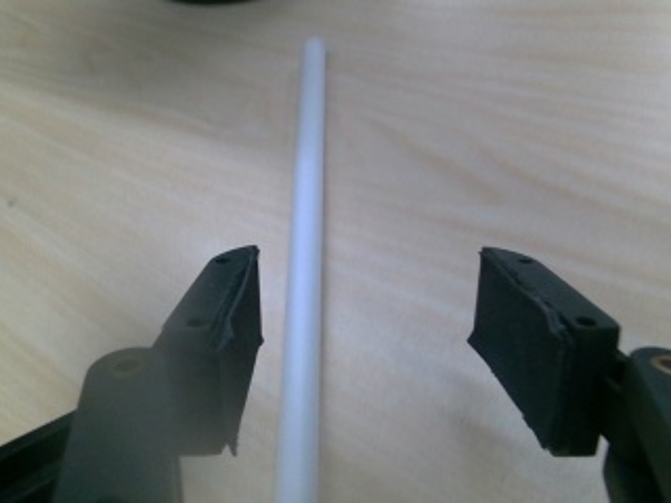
Q1. Is the tube @ (302,273) more than 340 mm from where the picture was taken? It may not be in the frame, in which case answer 'absent'.
A1. No

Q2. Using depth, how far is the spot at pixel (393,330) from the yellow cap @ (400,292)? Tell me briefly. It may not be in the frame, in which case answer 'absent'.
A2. absent

